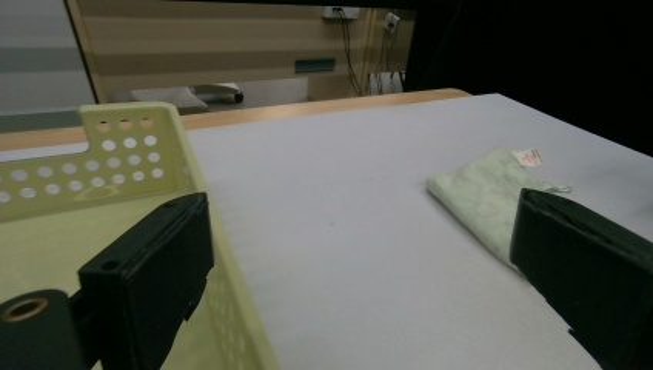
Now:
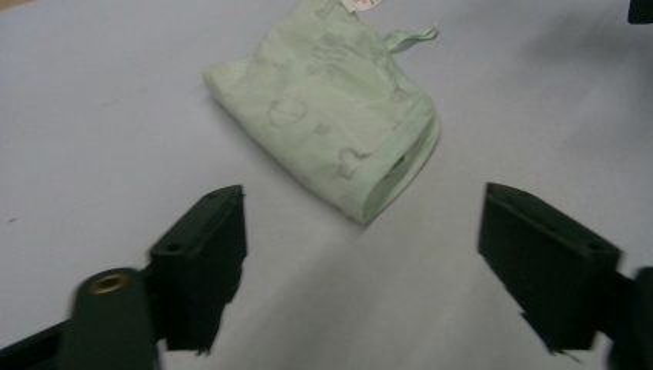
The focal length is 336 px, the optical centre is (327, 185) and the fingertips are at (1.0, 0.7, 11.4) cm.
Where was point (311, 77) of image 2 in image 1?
[494, 195]
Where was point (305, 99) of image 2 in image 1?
[495, 206]
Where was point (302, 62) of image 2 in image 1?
[488, 185]
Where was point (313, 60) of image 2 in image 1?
[495, 186]
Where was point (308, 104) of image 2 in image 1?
[497, 208]
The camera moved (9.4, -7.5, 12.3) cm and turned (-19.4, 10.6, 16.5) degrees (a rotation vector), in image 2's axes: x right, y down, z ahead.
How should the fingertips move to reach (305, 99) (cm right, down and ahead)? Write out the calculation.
In image 1: (495, 206)
Lens distortion: small
With the camera's turn undone = (495, 206) rotated by (19.4, -10.6, -16.5) degrees = (413, 53)
Parallax in x = 413 - 305 = 108 px
Pixels from centre = 413 - 327 = 86 px
Depth = (focal length * move right - pixels from centre * move ahead) / parallax = (336 * 9.4 - 86 * 12.3) / 108 = (3158.4 - 1057.8) / 108 = 2100.6 / 108 = 19.4 cm
Right of the camera = (x - centre x) * depth / focal length = (305 - 327) * 19.4 / 336 = -1.3 cm
Down from the camera = (y - centre y) * depth / focal length = (99 - 185) * 19.4 / 336 = -5.0 cm
From the fingertips = (right, down, depth) - fingertips = (-1.3, -5.0, 19.4) - (1.0, 0.7, 11.4) = (-2.3, -5.7, 8.0) cm
Between the fingers? no
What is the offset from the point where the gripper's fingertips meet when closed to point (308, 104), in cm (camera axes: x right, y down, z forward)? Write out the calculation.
In image 1: (497, 208)
Lens distortion: small
With the camera's turn undone = (497, 208) rotated by (19.4, -10.6, -16.5) degrees = (416, 55)
Parallax in x = 416 - 308 = 108 px
Pixels from centre = 416 - 327 = 89 px
Depth = (focal length * move right - pixels from centre * move ahead) / parallax = (336 * 9.4 - 89 * 12.3) / 108 = (3158.4 - 1094.7) / 108 = 2063.7 / 108 = 19.1 cm
Right of the camera = (x - centre x) * depth / focal length = (308 - 327) * 19.1 / 336 = -1.1 cm
Down from the camera = (y - centre y) * depth / focal length = (104 - 185) * 19.1 / 336 = -4.6 cm
From the fingertips = (right, down, depth) - fingertips = (-1.1, -4.6, 19.1) - (1.0, 0.7, 11.4) = (-2.1, -5.3, 7.7) cm
Between the fingers? no
